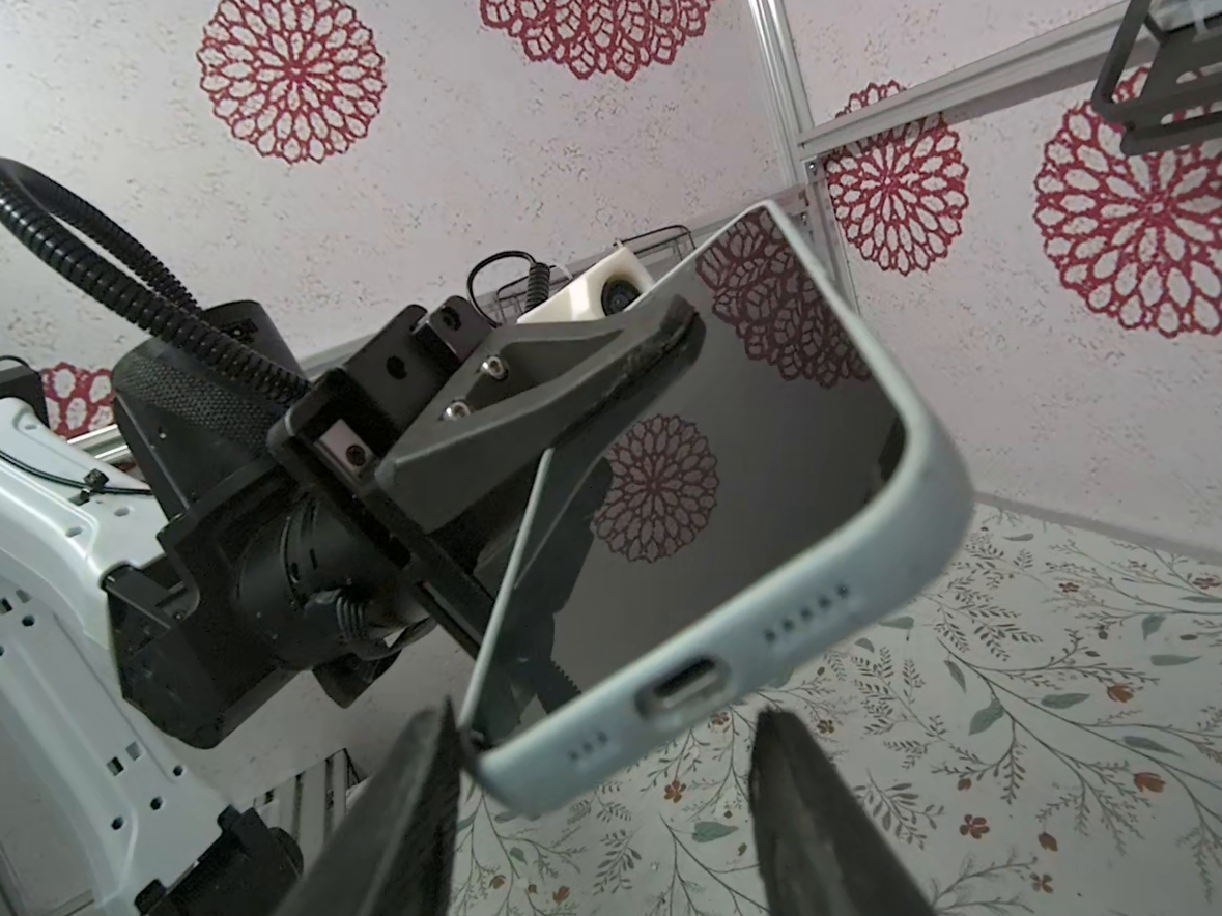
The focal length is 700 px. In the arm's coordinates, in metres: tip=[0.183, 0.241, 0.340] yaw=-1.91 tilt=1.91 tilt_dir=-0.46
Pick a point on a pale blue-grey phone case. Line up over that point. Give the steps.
Pale blue-grey phone case: pixel (804, 622)
Spot straight below the gripper: (612, 754)
Offset right in the image ≈ 0.028 m
Offset up in the image ≈ -0.022 m (measured parallel to the ground, though from here the point appears above the landing spot)
Image right, in the arm's axes = (cos(yaw), sin(yaw)) = (cos(-1.91), sin(-1.91)) = (-0.333, -0.943)
Image up, in the arm's axes = (-sin(yaw), cos(yaw)) = (0.943, -0.333)
Move = offset right × image right + offset up × image up = 0.028 × (-0.333, -0.943) + (-0.022) × (0.943, -0.333) = (-0.030, -0.019) m
New position = tip + move = (0.183, 0.241) + (-0.030, -0.019) = (0.153, 0.222) m
Length of the move = √((-0.030)² + (-0.019)²) = 0.036 m
Lined up already (within 0.02 m)? 0.036 ≥ 0.02, so no
